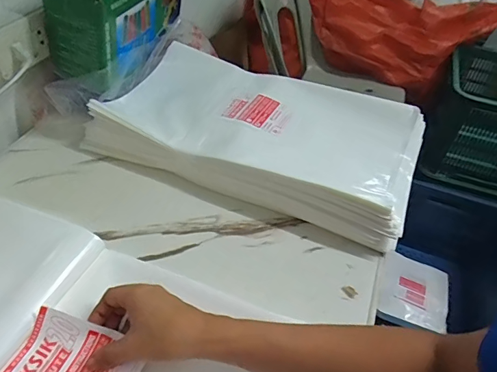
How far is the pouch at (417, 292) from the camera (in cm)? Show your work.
Opposite edges: (403, 255), (403, 326)
True span ≈ 22.7 cm
Apparent span = 326 - 255 = 71 px
Focal length ≈ 400 px
Depth = focal length * true span / apparent span = 400 * 22.7 / 71 = 127.9 cm
